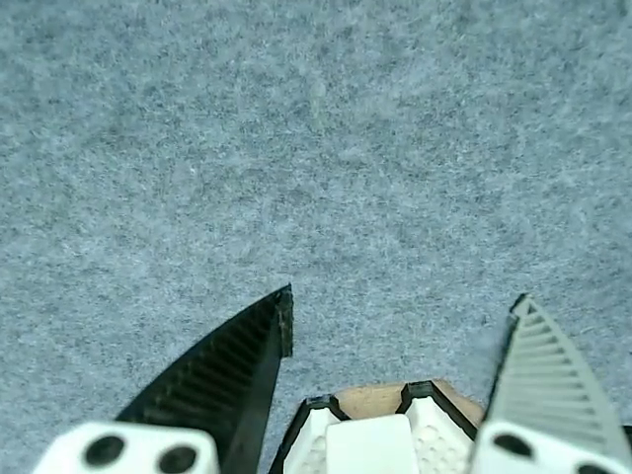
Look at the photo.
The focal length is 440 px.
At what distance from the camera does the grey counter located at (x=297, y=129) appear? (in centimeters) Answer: About 17 cm.
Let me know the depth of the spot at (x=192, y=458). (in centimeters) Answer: 7 cm or so.
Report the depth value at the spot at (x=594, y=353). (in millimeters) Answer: Around 221 mm.
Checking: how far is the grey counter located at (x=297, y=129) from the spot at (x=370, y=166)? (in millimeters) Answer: Best guess: 32 mm.
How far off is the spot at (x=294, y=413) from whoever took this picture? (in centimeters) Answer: The camera is 24 cm from the spot at (x=294, y=413).
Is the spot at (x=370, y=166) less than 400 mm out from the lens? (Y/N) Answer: Y
